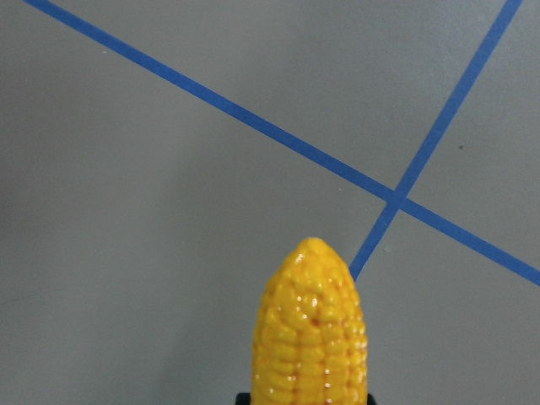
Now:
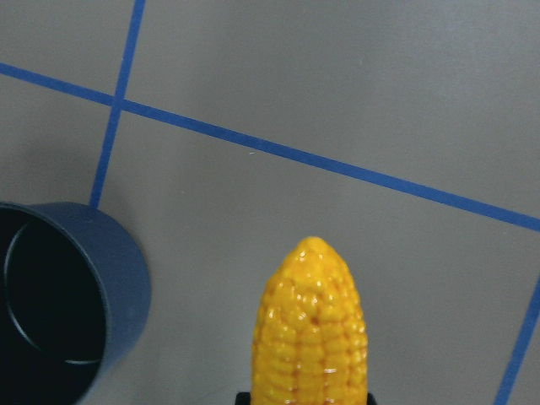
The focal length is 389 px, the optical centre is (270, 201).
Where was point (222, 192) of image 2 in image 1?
[64, 87]
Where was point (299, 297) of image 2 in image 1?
moved
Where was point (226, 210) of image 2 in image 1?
[65, 107]
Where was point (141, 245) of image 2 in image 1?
out of view
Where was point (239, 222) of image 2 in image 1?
[76, 123]
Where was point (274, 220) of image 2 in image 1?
[112, 128]
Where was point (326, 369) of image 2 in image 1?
moved
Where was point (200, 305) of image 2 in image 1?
[21, 204]
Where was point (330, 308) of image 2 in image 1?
moved
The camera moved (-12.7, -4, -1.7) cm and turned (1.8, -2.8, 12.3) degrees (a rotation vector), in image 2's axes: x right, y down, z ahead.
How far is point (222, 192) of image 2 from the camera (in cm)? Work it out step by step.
In image 1: (64, 87)
Lens distortion: small
With the camera's turn undone = (64, 87) rotated by (-1.8, 2.8, -12.3) degrees = (71, 146)
Shift in x = 71 - 222 = -151 px
Pixels from centre = 71 - 270 = -199 px
Depth = (focal length * move right - pixels from centre * move ahead) / shift = (389 * (-12.7) - (-199) * (-1.7)) / (-151) = (-4940.3 - 338.3) / (-151) = -5278.6 / (-151) = 35.0 cm
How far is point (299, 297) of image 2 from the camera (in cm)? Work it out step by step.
In image 1: it moved, so can't triangulate
Depth by eye ~ 15.1 cm
